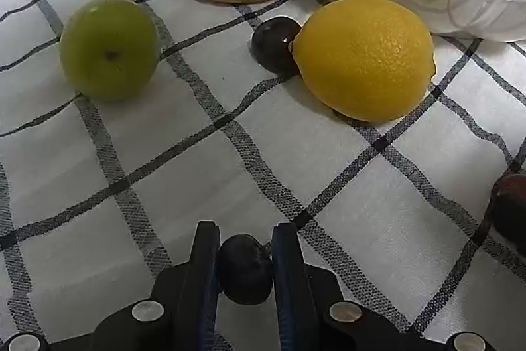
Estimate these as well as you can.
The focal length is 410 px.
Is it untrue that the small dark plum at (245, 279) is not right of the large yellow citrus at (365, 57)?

no

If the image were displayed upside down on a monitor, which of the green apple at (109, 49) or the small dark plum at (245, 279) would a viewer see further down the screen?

the green apple

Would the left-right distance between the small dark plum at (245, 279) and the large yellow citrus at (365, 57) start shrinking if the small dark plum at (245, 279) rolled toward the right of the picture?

yes

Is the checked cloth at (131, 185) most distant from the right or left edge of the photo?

right

